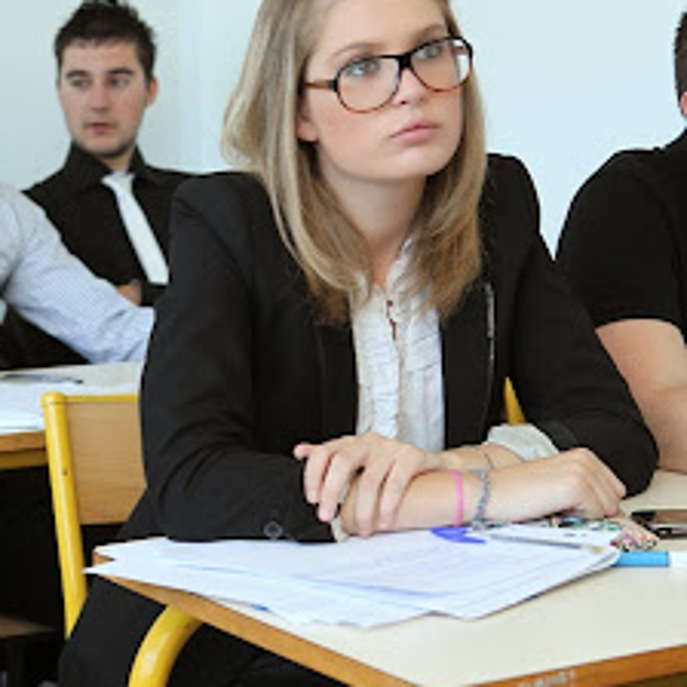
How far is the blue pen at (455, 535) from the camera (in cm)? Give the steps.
Opposite edges: (431, 533), (484, 537)
Physical size across the view ≈ 4.4 cm
Size in pixels = √((484 - 431)² + (537 - 533)²) = 53 px
Focal length ≈ 1740 px
Distance = focal length × physical size / size in pixels = 1740 × 4.4 / 53 = 144.5 cm
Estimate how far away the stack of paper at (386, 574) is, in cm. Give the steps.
Opposite edges: (91, 571), (618, 557)
Physical size across the view ≈ 39.1 cm
Size in pixels = √((618 - 91)² + (571 - 557)²) = 527 px
Distance = focal length × physical size / size in pixels = 1740 × 39.1 / 527 = 129.1 cm
